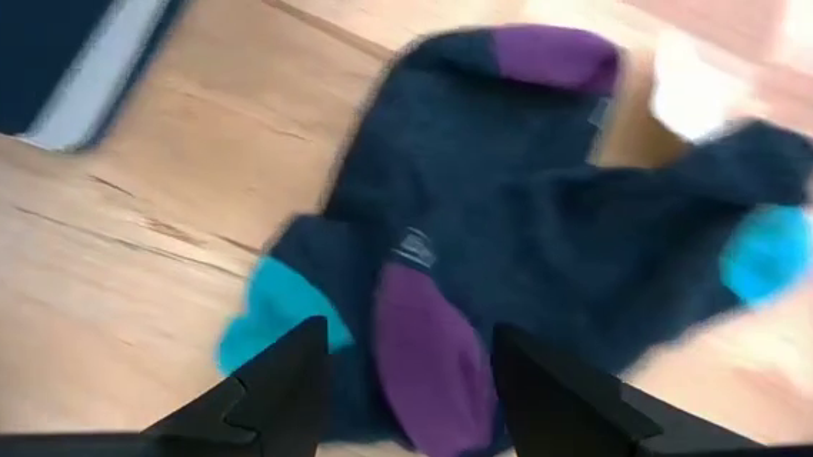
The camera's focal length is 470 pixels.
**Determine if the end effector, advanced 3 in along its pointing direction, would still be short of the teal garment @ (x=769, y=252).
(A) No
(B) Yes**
A

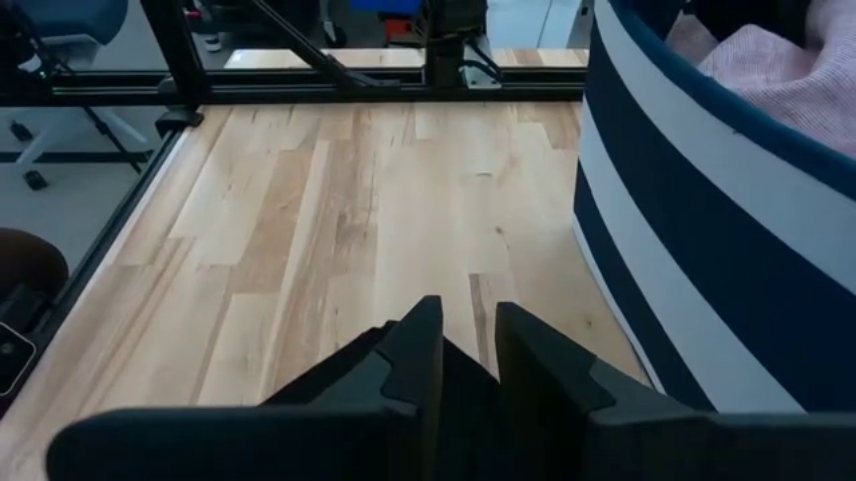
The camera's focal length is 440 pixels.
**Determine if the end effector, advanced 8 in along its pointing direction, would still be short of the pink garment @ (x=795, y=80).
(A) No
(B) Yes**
A

